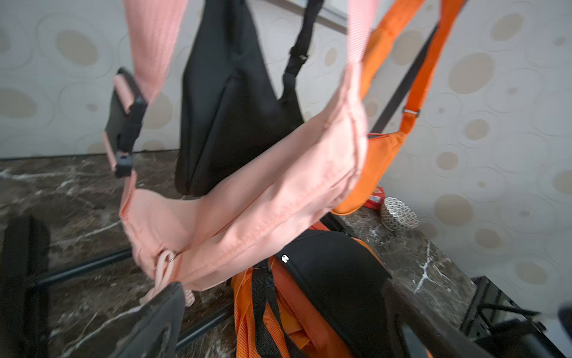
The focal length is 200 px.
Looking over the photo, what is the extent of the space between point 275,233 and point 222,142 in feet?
0.32

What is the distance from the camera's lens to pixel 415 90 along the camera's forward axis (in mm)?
359

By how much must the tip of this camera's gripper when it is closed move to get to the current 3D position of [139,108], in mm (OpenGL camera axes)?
(-100, 96, -44)

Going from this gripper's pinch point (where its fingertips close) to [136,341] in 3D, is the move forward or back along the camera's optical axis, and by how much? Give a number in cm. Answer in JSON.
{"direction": "back", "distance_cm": 3.1}

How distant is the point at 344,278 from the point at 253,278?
6.49 inches

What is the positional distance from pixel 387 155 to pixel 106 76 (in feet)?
2.03

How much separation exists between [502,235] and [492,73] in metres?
0.44

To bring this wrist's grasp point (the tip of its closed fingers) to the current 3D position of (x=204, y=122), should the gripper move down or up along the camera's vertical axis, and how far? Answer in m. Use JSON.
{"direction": "up", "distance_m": 0.096}

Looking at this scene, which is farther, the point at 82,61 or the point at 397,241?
the point at 397,241

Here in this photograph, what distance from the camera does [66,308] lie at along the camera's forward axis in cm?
28.0

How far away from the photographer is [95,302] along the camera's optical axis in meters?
0.29

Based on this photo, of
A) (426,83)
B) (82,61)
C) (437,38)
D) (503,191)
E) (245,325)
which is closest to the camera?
(245,325)

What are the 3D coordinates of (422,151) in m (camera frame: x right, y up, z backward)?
(0.511, 0.094, -0.732)

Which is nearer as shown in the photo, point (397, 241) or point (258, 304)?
point (258, 304)

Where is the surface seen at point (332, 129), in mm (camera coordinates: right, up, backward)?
(36, 34, -146)

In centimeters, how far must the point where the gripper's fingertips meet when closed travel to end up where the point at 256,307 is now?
23.1

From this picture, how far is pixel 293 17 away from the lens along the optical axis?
1.844ft

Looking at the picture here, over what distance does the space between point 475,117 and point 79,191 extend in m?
1.04

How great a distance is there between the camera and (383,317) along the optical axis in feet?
1.08

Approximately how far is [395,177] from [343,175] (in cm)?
78.9

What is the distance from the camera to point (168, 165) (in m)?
0.53

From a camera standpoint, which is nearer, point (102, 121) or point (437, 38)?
point (437, 38)

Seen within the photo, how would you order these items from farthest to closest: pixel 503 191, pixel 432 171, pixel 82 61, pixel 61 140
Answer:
pixel 432 171, pixel 503 191, pixel 61 140, pixel 82 61

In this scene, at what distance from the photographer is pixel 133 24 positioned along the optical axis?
12.5 centimetres

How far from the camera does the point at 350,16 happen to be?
0.13 meters

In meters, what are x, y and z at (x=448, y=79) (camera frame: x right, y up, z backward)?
(0.536, 0.302, -0.647)

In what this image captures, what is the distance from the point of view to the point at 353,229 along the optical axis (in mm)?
591
